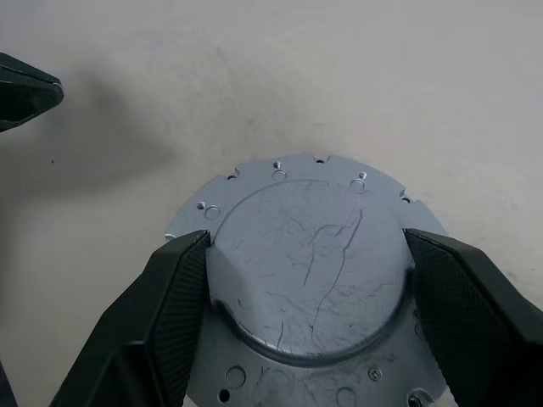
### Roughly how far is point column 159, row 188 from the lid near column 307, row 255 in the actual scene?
The estimated distance from the lid near column 307, row 255 to point column 159, row 188 is 9.0 centimetres.

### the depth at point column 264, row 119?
The z-distance from the camera to point column 264, row 119 is 17.6 centimetres.

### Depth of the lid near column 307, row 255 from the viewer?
The lid near column 307, row 255 appears at a camera distance of 9.2 centimetres.

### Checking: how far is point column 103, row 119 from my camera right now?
From the lens, point column 103, row 119 is about 17.8 centimetres away.

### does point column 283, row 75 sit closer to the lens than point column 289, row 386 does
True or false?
False

